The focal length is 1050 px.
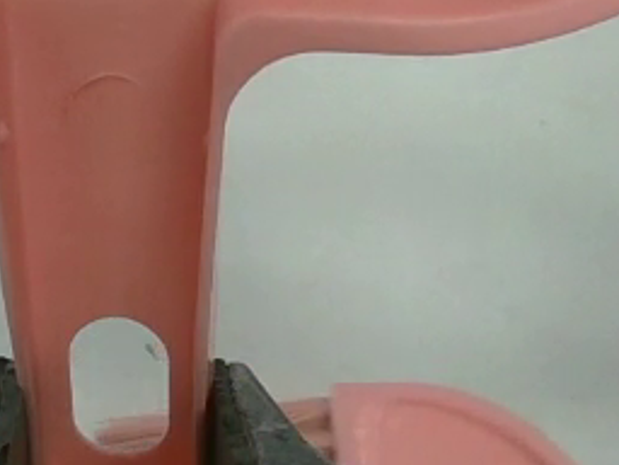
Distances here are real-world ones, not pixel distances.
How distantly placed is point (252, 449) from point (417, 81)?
1.171 ft

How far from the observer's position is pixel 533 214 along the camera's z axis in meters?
0.430

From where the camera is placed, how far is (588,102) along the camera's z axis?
45.1 centimetres

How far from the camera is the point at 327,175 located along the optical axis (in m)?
0.431

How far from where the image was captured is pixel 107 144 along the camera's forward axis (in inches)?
4.28

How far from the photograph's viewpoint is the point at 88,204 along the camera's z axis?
111 millimetres

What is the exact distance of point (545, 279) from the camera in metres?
0.419

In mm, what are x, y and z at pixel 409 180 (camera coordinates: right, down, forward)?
(38, -21, 433)

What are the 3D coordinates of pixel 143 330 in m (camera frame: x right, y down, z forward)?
(-0.020, 0.012, 0.123)

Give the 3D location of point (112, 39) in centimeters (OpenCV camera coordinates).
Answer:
(-2.0, -1.9, 10.5)

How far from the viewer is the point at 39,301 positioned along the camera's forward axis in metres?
0.115

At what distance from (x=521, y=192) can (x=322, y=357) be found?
104 millimetres

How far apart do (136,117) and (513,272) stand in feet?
1.071

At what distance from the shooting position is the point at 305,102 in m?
0.444

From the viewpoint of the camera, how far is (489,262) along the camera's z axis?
42.1 centimetres

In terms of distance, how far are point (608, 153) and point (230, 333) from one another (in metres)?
0.167

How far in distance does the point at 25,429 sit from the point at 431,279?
12.12 inches
